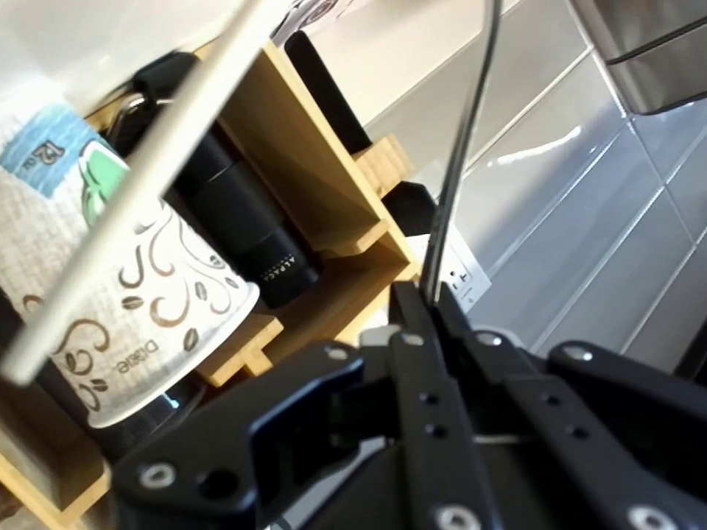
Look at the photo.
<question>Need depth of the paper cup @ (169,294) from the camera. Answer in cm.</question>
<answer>It's 19.3 centimeters away.</answer>
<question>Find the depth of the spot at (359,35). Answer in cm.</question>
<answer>Depth: 51.0 centimeters.</answer>
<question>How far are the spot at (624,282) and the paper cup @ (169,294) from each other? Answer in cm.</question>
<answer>About 63.8 centimeters, straight-line.</answer>
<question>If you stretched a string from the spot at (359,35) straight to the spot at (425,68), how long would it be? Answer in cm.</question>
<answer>Around 8.0 centimeters.</answer>
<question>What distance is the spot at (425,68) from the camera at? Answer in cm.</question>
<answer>It's about 54.9 centimeters away.</answer>
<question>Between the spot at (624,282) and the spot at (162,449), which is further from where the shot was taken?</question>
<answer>The spot at (624,282), by depth.</answer>
